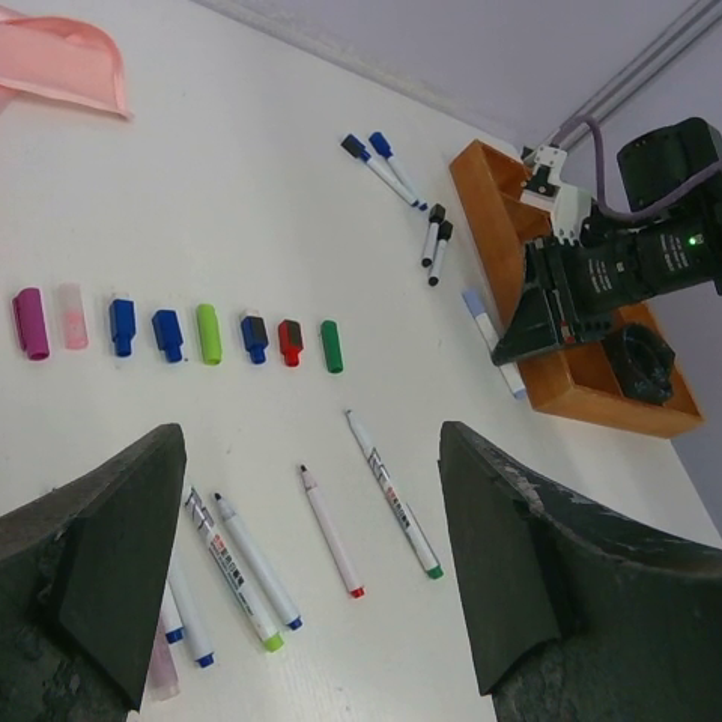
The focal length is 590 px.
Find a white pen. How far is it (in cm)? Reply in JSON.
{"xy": [405, 515], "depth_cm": 40.6}
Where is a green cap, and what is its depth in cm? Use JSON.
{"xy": [208, 322], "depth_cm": 38.9}
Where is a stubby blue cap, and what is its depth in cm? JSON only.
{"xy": [378, 142], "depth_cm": 65.3}
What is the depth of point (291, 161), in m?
0.552
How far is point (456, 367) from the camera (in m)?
0.537
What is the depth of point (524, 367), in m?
0.588
